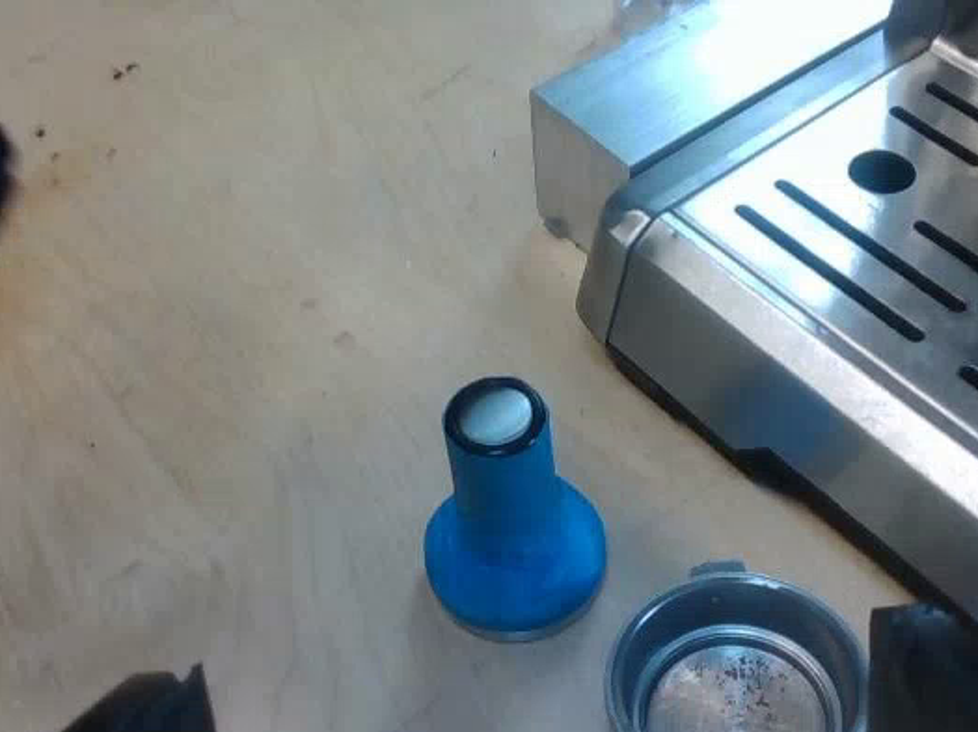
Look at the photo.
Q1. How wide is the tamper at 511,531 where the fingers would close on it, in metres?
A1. about 0.044 metres

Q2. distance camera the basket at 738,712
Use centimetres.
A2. about 27.7 centimetres

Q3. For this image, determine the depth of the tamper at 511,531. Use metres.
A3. about 0.287 metres

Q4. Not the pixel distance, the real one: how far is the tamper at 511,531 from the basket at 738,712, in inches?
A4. about 2.8 inches

